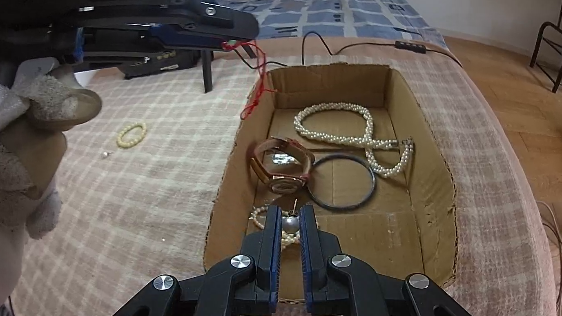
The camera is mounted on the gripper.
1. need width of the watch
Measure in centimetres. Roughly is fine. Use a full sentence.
The physical width of the watch comes out to 6 centimetres.
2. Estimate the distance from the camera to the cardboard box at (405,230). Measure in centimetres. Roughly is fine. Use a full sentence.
Along the camera's viewing axis, the cardboard box at (405,230) is 19 centimetres out.
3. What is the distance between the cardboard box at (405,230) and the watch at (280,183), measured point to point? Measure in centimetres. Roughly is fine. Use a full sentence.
The Euclidean distance from the cardboard box at (405,230) to the watch at (280,183) measures 12 centimetres.
